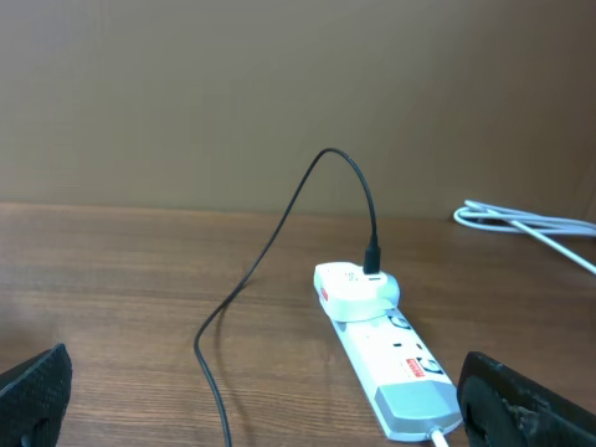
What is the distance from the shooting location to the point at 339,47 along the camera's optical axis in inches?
21.80

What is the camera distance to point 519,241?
0.621 meters

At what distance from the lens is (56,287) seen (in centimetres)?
42.0

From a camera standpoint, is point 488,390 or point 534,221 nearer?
point 488,390

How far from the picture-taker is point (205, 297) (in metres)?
0.430

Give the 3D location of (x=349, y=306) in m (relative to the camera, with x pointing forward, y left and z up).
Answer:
(0.364, -0.045, -0.074)

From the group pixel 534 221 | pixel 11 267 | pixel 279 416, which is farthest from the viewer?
pixel 534 221

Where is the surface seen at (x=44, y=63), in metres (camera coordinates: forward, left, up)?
(0.530, 0.354, 0.223)

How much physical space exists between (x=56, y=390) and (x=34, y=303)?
38.1 cm

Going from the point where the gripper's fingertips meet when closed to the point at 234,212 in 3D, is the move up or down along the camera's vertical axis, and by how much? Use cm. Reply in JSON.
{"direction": "up", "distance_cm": 5.1}

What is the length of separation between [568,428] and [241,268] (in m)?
0.436

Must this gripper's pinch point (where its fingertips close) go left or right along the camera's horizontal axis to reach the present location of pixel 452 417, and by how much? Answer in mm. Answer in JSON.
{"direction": "right", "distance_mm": 118}

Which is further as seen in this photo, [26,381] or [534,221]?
[534,221]

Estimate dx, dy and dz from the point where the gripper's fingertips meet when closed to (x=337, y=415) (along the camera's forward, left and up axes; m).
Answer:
(0.215, -0.037, -0.112)

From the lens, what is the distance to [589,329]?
0.437m

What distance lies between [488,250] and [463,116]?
0.649 ft

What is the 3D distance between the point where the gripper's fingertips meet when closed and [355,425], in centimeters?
24.4

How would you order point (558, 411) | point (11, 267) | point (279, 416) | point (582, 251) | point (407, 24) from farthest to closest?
point (582, 251) > point (407, 24) > point (11, 267) > point (279, 416) > point (558, 411)

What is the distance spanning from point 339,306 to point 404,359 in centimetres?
6.8

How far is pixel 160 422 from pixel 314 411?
0.379 ft

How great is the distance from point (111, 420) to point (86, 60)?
18.65 inches

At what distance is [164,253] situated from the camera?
0.505 metres

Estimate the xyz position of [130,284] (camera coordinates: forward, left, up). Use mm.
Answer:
(437, 187, -69)

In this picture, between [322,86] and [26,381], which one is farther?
[322,86]

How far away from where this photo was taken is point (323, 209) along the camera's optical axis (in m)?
0.658

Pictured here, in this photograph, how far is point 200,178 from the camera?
62.0 cm

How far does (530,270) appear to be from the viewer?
0.544 meters
